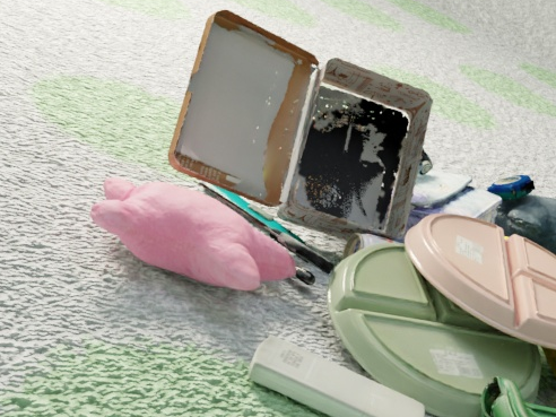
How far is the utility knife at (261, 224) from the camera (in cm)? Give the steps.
Opposite edges: (201, 183), (332, 271)
True size across the view: about 17.1 cm
Size in pixels = sqrt((332 - 201)^2 + (271 - 183)^2) = 158 px
Focal length: about 1040 px
Depth = focal length * true size / size in pixels = 1040 * 17.1 / 158 = 112.6 cm
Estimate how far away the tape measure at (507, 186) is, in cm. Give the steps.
Opposite edges: (487, 191), (532, 180)
True size across the view: about 6.1 cm
Size in pixels = sqrt((532 - 487)^2 + (191 - 180)^2) = 46 px
Depth = focal length * true size / size in pixels = 1040 * 6.1 / 46 = 137.9 cm
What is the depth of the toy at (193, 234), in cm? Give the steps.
Opposite edges: (96, 202), (293, 276)
True size across the view: about 19.3 cm
Size in pixels = sqrt((293 - 96)^2 + (276 - 202)^2) = 210 px
Depth = focal length * true size / size in pixels = 1040 * 19.3 / 210 = 95.6 cm
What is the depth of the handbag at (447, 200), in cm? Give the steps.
Opposite edges: (408, 214), (499, 200)
True size across the view: about 11.4 cm
Size in pixels = sqrt((499 - 408)^2 + (214 - 200)^2) = 92 px
Depth = focal length * true size / size in pixels = 1040 * 11.4 / 92 = 128.9 cm
